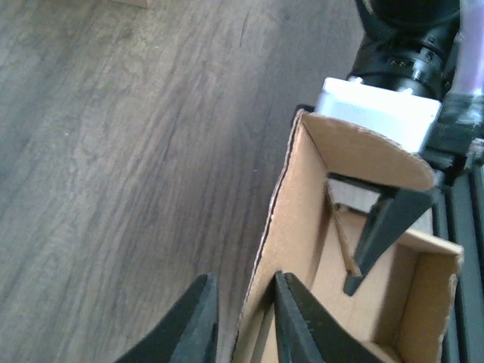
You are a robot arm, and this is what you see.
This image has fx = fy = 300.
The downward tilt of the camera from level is 67 deg.
